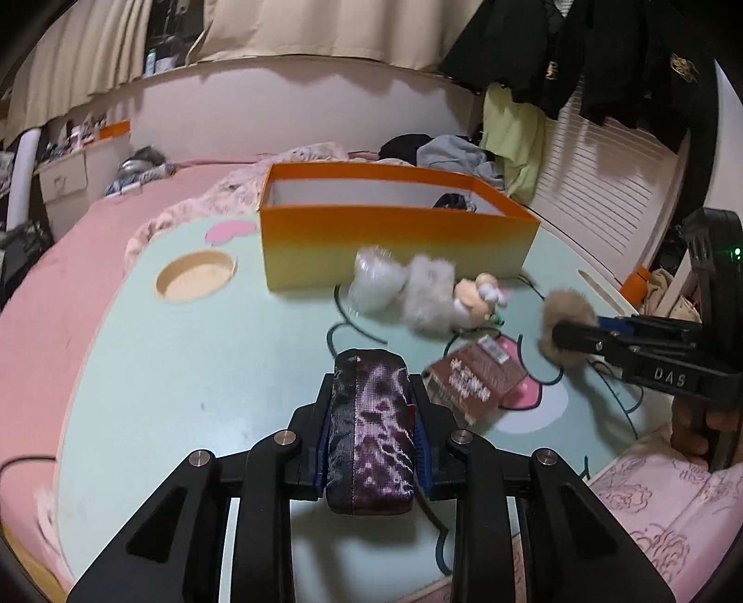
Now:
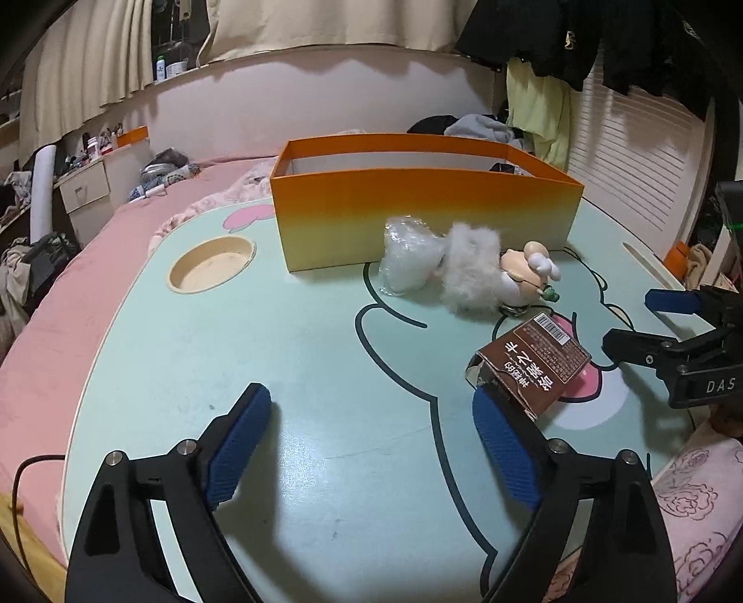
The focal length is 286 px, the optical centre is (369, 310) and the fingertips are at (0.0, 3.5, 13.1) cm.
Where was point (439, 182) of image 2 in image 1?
[406, 219]
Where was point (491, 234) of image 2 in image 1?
[447, 266]
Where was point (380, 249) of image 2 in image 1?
[350, 274]
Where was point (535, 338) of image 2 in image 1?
[477, 357]
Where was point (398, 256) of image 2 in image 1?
[365, 283]
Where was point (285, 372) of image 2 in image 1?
[266, 380]
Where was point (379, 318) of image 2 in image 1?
[347, 335]
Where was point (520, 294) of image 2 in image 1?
[470, 319]
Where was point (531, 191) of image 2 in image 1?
[489, 227]
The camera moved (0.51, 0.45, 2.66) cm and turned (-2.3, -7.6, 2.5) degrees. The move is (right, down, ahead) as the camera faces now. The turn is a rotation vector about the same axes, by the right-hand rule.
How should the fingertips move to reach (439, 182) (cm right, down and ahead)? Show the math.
Same point in image 1: (406, 219)
Lens distortion: too large to triangulate
Depth by eye ~ 15.7 cm
Right of the camera ~ 4.2 cm
Down from the camera ~ -7.7 cm
From the fingertips = (right, down, depth) - fingertips = (4.2, -7.7, 15.7) - (0.0, 3.5, 13.1) = (4.2, -11.2, 2.6) cm
Would closing now pinch that exact spot? no
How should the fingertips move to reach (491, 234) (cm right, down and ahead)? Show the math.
Same point in image 1: (447, 266)
Lens distortion: too large to triangulate
Depth by eye ~ 15.3 cm
Right of the camera ~ 7.2 cm
Down from the camera ~ -4.5 cm
From the fingertips = (right, down, depth) - fingertips = (7.2, -4.5, 15.3) - (0.0, 3.5, 13.1) = (7.2, -8.0, 2.2) cm
Would closing now pinch that exact spot? no
